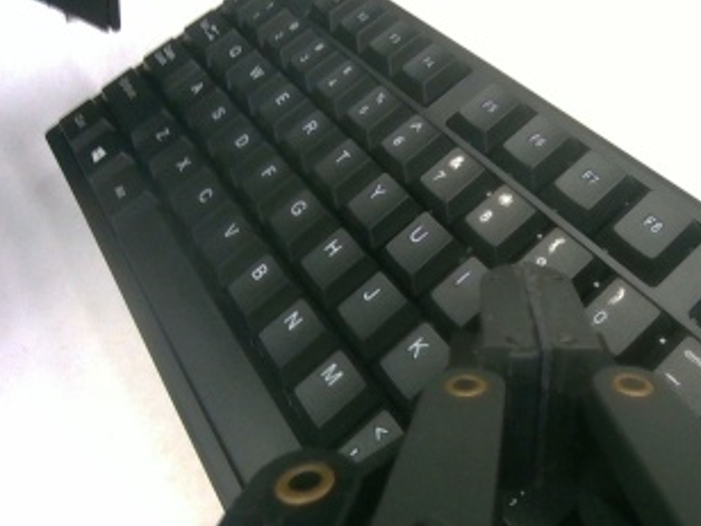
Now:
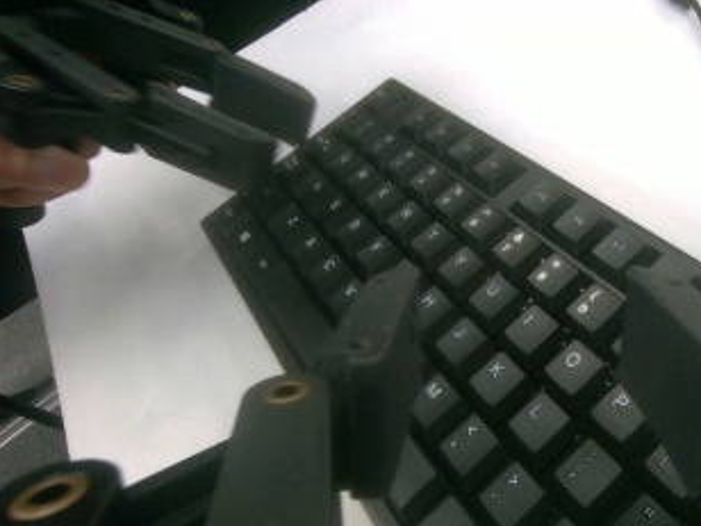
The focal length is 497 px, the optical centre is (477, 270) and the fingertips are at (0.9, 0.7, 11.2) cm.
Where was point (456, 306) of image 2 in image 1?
[369, 256]
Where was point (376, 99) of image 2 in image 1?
out of view
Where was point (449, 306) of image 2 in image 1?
[359, 256]
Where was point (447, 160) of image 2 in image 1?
[368, 55]
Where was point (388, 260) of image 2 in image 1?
[283, 190]
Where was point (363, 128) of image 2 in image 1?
[261, 10]
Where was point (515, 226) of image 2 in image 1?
[453, 147]
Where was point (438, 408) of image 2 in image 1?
[335, 400]
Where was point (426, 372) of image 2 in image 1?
[326, 348]
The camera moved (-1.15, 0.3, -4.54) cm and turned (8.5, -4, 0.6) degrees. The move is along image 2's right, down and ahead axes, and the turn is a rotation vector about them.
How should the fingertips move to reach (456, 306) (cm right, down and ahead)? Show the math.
In image 1: (369, 256)
Lens distortion: small
With the camera's turn undone = (369, 256) rotated by (-8.5, 4, -0.6) degrees = (405, 331)
Shift in x = 405 - 456 = -51 px
Pixels from centre = 405 - 477 = -72 px
Depth = (focal length * move right - pixels from centre * move ahead) / shift = (497 * (-1.15) - (-72) * (-4.54)) / (-51) = (-571.55 - 326.88) / (-51) = -898.43 / (-51) = 17.6 cm
Right of the camera = (x - centre x) * depth / focal length = (456 - 477) * 17.6 / 497 = -0.7 cm
Down from the camera = (y - centre y) * depth / focal length = (306 - 270) * 17.6 / 497 = 1.3 cm
From the fingertips = (right, down, depth) - fingertips = (-0.7, 1.3, 17.6) - (0.9, 0.7, 11.2) = (-1.6, 0.6, 6.4) cm
Between the fingers? no
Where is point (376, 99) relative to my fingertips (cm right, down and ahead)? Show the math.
In image 1: out of view, so can't triangulate
Estimated depth: about 26.0 cm
Right of the camera = (x - centre x) * depth / focal length = (376 - 477) * 26.0 / 497 = -5.3 cm
Down from the camera = (y - centre y) * depth / focal length = (99 - 270) * 26.0 / 497 = -8.9 cm
From the fingertips = (right, down, depth) - fingertips = (-5.3, -8.9, 26.0) - (0.9, 0.7, 11.2) = (-6.2, -9.6, 14.8) cm
Between the fingers? no
